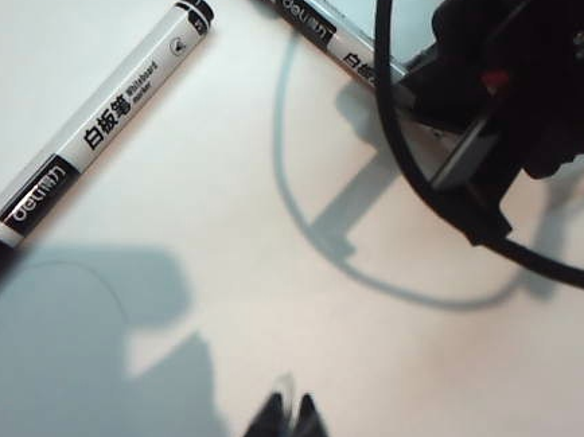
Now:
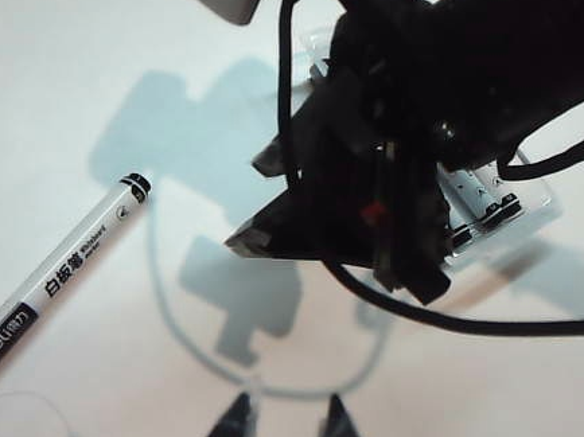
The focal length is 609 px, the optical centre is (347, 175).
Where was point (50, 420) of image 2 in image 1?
[98, 295]
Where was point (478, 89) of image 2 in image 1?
moved
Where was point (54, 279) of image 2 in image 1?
[95, 127]
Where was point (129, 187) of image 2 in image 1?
[186, 13]
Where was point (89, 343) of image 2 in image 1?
[143, 207]
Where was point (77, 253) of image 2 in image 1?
[122, 96]
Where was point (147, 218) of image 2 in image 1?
[211, 55]
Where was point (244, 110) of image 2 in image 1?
out of view
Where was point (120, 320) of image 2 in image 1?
[180, 182]
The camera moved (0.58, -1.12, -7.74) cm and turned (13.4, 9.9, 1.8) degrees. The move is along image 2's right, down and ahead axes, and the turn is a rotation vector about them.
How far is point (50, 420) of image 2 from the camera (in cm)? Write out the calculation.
Same point in image 1: (98, 295)
Lens distortion: small
Corrected for the turn = (98, 295) rotated by (-13.4, -9.9, -1.8) degrees = (-57, 486)
Shift in x = -57 - 50 = -107 px
Pixels from centre = -57 - 347 = -404 px
Depth = (focal length * move right - pixels from centre * move ahead) / shift = (609 * 0.58 - (-404) * (-7.74)) / (-107) = (353.22 - 3126.96) / (-107) = -2773.74 / (-107) = 25.9 cm
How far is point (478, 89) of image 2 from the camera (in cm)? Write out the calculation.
Same point in image 1: it moved, so can't triangulate
Depth: about 18.4 cm
